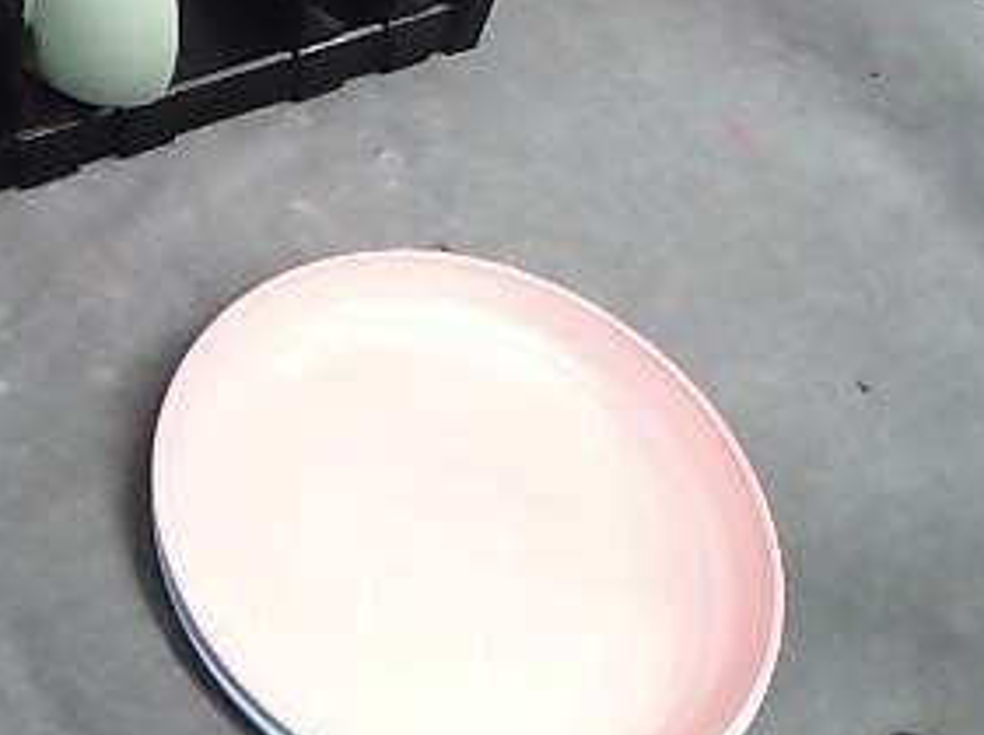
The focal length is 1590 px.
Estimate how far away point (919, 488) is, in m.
0.57
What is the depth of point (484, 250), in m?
0.60
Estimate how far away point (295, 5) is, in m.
0.59
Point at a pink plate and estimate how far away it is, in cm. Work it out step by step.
Position in the image: (467, 533)
Edge pixels: (155, 442), (778, 633)
Apparent size = sqrt((778 - 155)^2 + (633 - 442)^2) = 652 px
Actual size ≈ 20.1 cm
Depth = focal length * actual size / apparent size = 1590 * 20.1 / 652 = 49.0 cm
